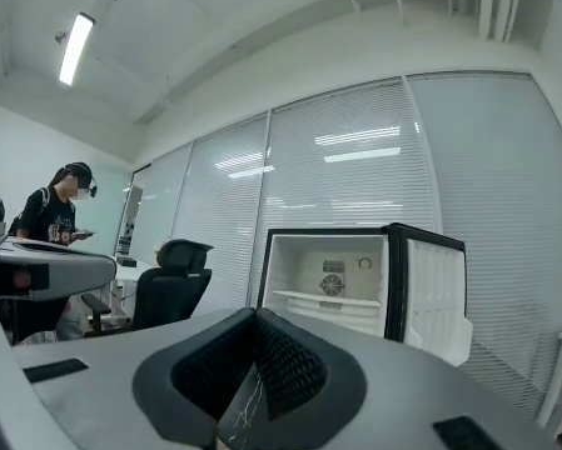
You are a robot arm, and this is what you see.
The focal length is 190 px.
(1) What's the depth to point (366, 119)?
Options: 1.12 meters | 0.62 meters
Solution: 1.12 meters
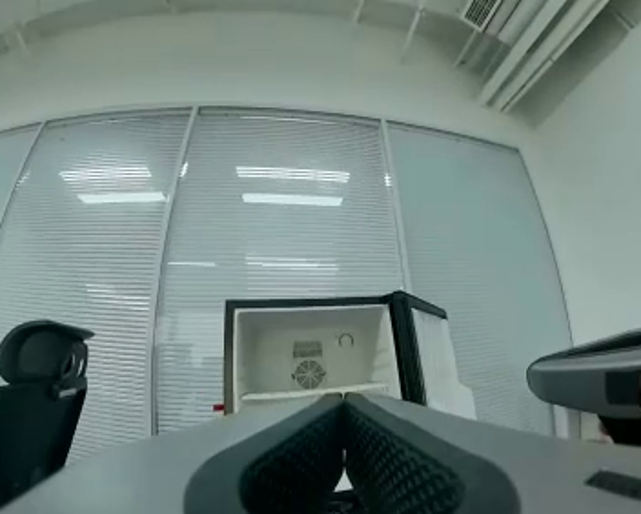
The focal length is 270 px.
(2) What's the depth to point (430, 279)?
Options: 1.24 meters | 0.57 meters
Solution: 1.24 meters
